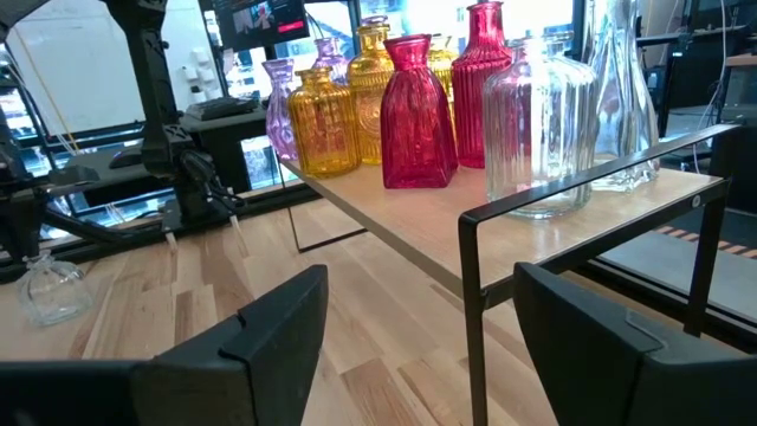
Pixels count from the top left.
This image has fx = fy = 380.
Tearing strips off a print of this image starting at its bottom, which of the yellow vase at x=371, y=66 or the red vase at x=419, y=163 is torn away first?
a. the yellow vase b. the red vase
b

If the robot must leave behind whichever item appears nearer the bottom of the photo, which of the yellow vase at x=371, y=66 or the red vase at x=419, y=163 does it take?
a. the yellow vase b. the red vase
a

